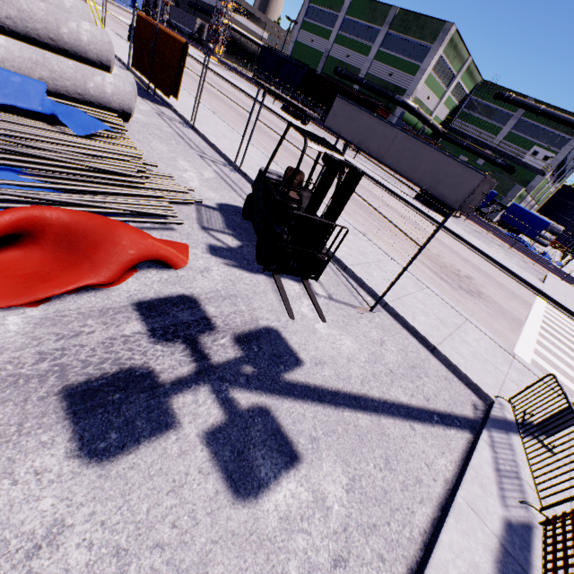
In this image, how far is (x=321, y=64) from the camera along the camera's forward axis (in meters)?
43.9

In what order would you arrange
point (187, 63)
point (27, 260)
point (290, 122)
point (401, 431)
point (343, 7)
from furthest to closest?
1. point (343, 7)
2. point (187, 63)
3. point (290, 122)
4. point (401, 431)
5. point (27, 260)

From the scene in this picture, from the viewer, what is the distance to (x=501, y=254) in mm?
21984

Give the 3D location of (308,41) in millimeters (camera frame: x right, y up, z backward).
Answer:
(3323, 38675, -45250)

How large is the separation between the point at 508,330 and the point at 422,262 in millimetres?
3388

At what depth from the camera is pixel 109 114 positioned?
7320 millimetres

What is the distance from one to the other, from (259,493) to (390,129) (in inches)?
1054

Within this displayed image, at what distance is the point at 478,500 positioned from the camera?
327cm

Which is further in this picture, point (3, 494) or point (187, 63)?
point (187, 63)

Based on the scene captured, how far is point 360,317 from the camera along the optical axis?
5469 mm

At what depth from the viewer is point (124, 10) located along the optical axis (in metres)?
47.2

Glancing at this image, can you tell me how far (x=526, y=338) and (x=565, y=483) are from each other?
6.18 m

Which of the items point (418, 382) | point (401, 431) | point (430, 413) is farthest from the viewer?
point (418, 382)

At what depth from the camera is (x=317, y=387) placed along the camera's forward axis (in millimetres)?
3713

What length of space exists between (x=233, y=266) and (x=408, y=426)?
357 cm

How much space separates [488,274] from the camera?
13750 millimetres

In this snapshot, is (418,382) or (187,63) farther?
(187,63)

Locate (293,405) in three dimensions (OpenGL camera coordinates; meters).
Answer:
(0.08, -1.39, -3.35)

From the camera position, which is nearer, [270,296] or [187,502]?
[187,502]

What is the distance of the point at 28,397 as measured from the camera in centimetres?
232

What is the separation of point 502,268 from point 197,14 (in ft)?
271

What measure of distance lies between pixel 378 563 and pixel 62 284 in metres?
4.03

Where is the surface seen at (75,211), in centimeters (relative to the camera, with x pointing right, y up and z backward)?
(-256, 92, -347)
